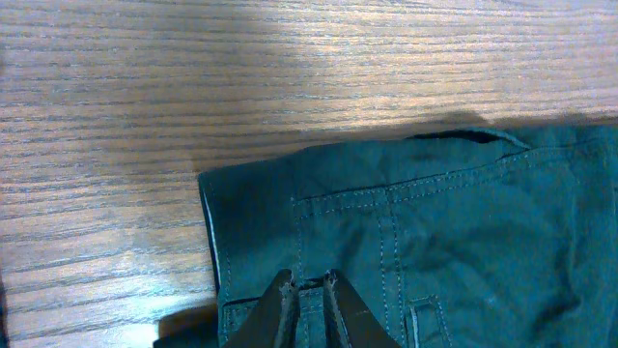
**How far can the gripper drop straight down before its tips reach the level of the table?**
7.3 centimeters.

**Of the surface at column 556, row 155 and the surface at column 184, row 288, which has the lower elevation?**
The surface at column 184, row 288.

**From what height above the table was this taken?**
16.6 centimeters.

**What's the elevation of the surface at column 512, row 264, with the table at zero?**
2.4 centimeters.

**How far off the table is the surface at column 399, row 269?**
2.7 centimeters.

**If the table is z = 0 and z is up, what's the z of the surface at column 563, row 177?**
2.4 centimeters.

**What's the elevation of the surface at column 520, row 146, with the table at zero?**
2.3 centimeters.

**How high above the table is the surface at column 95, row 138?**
0.0 centimeters.

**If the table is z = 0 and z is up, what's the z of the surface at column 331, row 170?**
2.4 centimeters.

